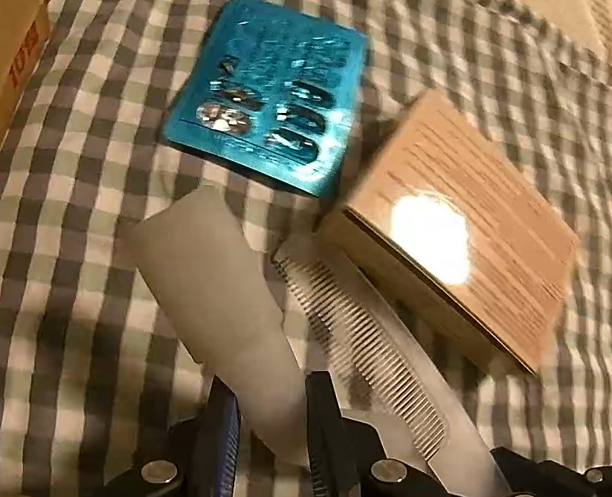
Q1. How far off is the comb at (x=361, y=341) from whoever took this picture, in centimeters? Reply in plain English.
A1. The camera is separated from the comb at (x=361, y=341) by 16.1 centimeters.

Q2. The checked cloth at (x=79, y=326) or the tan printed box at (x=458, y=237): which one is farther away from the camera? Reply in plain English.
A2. Of the pair the checked cloth at (x=79, y=326) and the tan printed box at (x=458, y=237), the one farther out is the tan printed box.

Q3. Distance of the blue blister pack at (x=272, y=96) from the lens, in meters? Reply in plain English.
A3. The depth of the blue blister pack at (x=272, y=96) is 0.176 meters.

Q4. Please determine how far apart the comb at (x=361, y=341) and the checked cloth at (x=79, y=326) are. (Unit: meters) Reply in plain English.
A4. The Euclidean distance from the comb at (x=361, y=341) to the checked cloth at (x=79, y=326) measures 0.097 meters.

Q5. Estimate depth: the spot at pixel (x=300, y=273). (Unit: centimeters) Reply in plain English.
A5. Relative to the camera, the spot at pixel (x=300, y=273) sits at a depth of 16.3 centimeters.

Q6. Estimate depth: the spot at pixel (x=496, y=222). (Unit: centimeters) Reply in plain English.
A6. In camera coordinates, the spot at pixel (x=496, y=222) has a depth of 16.8 centimeters.

